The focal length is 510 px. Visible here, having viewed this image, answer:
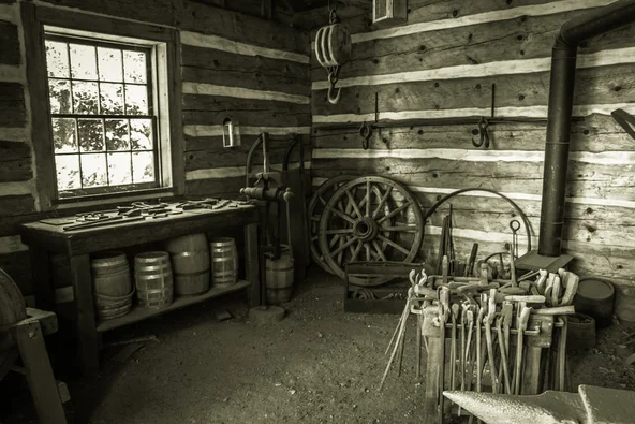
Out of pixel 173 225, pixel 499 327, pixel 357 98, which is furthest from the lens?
pixel 357 98

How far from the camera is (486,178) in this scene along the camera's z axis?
18.1 ft

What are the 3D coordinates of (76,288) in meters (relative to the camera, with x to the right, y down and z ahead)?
(-1.82, 0.58, 3.83)

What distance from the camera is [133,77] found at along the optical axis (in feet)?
16.6

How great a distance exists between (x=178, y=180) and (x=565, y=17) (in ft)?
13.7

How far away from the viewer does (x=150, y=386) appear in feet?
12.5

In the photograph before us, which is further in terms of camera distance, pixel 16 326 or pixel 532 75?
pixel 532 75

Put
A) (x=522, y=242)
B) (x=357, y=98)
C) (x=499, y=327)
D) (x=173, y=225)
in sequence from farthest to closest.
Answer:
1. (x=357, y=98)
2. (x=522, y=242)
3. (x=173, y=225)
4. (x=499, y=327)

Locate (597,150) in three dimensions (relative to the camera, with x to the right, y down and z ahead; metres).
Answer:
(2.66, -0.58, 4.81)

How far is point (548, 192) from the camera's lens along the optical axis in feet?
15.5

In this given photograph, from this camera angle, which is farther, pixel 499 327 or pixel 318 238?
pixel 318 238

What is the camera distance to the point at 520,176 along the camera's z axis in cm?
529

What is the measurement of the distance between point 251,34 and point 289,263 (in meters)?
2.74

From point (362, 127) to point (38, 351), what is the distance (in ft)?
14.5

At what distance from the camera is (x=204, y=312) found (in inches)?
209

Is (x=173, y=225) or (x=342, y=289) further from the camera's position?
(x=342, y=289)

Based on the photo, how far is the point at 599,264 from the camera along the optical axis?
4.95m

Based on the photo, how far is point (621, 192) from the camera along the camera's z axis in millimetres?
4752

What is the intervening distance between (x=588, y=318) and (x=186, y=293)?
11.9 ft

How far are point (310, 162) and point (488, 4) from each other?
2940 millimetres

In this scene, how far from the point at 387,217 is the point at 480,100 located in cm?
167

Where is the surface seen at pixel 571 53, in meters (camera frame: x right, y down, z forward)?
(2.26, -1.41, 4.52)

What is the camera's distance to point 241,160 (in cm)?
602
